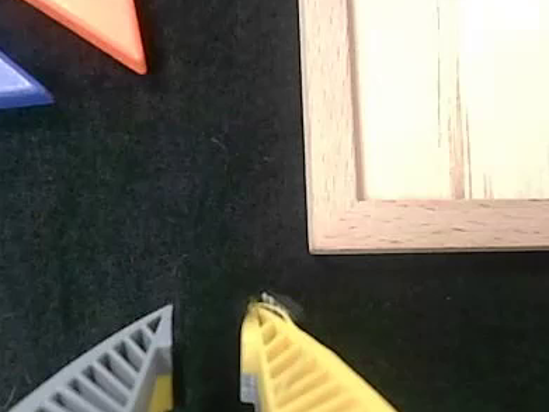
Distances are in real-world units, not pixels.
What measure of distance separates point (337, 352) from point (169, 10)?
8.5 centimetres

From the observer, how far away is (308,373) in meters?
0.108

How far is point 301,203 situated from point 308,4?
0.143 ft

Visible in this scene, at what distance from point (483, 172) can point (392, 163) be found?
0.019m

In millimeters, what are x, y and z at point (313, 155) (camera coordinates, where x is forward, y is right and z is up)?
(138, 8, 11)

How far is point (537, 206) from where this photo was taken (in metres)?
0.141

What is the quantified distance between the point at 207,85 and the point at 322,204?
0.038 meters

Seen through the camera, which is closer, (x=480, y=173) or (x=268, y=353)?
(x=268, y=353)

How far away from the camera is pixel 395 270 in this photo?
14.0cm

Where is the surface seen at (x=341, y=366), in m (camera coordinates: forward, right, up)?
(0.109, 0.011, -0.027)

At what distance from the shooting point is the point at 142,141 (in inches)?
5.57

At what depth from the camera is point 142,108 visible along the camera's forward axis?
143 millimetres

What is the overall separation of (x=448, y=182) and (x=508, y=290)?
1.02 inches

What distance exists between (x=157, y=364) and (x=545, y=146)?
0.311 ft

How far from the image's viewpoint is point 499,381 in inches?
5.44

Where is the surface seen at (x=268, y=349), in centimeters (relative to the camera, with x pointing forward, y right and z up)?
(11.6, -0.1, -2.6)

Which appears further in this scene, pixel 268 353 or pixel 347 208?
pixel 347 208

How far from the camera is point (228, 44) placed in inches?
5.74

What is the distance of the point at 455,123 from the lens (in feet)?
0.477

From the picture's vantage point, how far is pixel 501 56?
148mm
